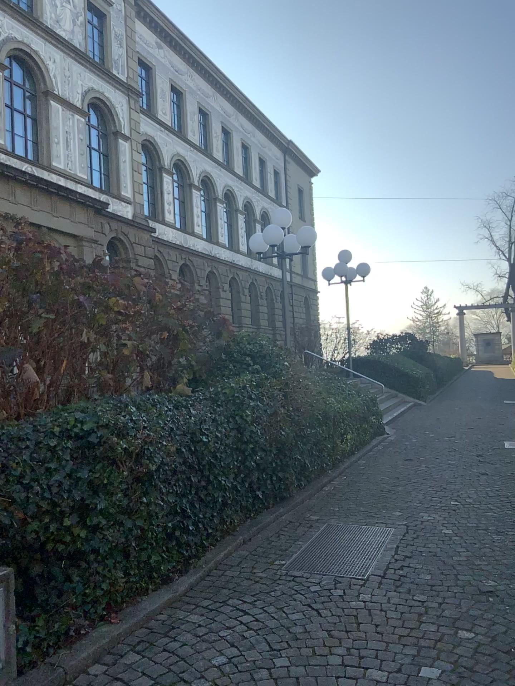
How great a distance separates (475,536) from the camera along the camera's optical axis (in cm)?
491

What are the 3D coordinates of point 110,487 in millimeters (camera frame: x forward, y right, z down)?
(3707, -948, 986)

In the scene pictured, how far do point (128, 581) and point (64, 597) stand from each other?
18.6 inches

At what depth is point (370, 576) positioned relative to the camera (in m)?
4.17

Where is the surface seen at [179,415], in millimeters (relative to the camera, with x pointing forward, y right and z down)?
(4777, -639, 667)

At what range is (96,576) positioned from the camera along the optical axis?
3.53 meters

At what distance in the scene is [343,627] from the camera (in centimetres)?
344

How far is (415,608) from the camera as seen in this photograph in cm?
366

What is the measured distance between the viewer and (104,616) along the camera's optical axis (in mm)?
3502

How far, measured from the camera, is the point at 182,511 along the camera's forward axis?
4.60m

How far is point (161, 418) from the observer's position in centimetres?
444

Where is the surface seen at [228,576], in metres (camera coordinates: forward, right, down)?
(4.25, -0.21, 1.79)

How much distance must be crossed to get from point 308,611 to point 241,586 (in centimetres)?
59

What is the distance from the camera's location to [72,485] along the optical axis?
3.49 meters
